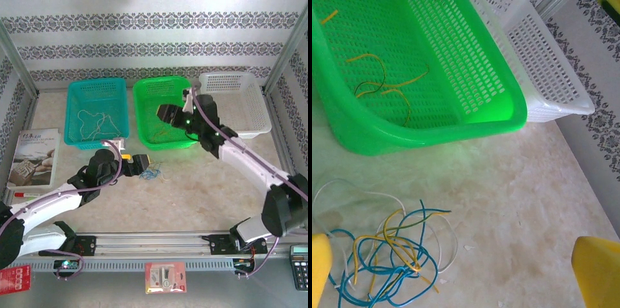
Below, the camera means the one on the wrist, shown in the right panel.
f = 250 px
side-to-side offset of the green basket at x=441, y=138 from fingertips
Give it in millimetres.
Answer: 9 mm left
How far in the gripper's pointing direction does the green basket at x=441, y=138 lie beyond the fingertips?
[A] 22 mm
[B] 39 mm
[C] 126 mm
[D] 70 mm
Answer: [C] 126 mm
